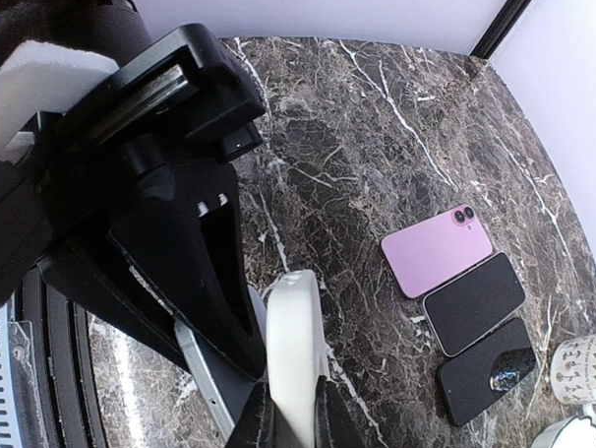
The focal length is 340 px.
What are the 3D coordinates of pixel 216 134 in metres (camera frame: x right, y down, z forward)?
(-0.025, -0.028, 0.100)

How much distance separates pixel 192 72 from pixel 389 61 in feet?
1.603

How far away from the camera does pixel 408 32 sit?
54.2 cm

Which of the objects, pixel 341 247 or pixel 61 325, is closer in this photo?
pixel 61 325

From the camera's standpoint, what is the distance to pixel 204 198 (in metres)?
0.095

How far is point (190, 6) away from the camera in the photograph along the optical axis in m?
0.398

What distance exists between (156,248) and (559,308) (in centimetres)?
49.5

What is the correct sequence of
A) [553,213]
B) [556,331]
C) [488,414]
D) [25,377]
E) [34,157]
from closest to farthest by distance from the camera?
[34,157] → [25,377] → [488,414] → [556,331] → [553,213]

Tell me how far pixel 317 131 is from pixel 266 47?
0.534 feet

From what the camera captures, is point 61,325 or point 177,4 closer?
point 61,325

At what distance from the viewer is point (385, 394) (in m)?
0.277

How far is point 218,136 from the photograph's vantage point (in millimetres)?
104

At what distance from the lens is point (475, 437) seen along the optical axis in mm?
271

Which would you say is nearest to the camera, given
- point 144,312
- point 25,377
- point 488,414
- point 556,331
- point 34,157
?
point 34,157

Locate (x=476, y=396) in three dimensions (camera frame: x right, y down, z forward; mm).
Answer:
(184, 176, 282)

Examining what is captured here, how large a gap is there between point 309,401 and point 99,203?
0.237 feet

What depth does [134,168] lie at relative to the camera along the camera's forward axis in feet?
0.237

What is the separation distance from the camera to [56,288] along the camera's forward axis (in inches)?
3.28

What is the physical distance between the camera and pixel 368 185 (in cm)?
36.5

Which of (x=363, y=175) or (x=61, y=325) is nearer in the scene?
(x=61, y=325)

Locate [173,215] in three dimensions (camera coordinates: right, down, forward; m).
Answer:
(-0.030, -0.002, 0.077)

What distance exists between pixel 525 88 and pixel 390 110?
36.8 cm

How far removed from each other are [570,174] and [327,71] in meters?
0.476
